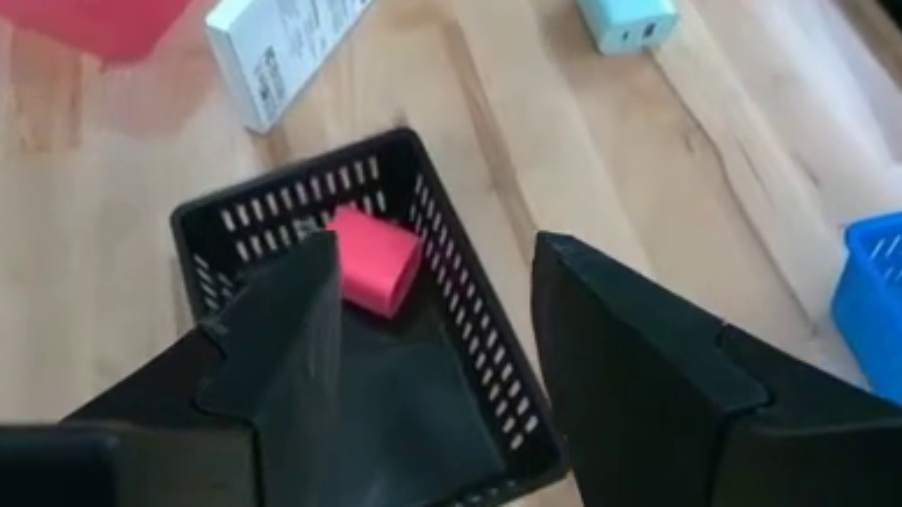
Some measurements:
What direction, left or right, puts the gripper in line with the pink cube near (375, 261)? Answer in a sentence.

Relative to the end effector, the pink cube near (375, 261) falls on the left.

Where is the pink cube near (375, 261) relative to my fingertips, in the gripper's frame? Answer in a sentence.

The TCP reaches the pink cube near (375, 261) after a tool-frame translation of 12 millimetres to the left, 109 millimetres down and 196 millimetres forward.

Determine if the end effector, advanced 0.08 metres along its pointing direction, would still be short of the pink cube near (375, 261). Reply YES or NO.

YES

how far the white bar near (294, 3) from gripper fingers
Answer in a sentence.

The Euclidean distance from the gripper fingertips to the white bar near (294, 3) is 291 millimetres.

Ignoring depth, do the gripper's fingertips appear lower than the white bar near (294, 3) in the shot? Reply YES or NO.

YES.

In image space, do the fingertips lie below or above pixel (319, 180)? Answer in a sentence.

In the image, the fingertips are below pixel (319, 180).

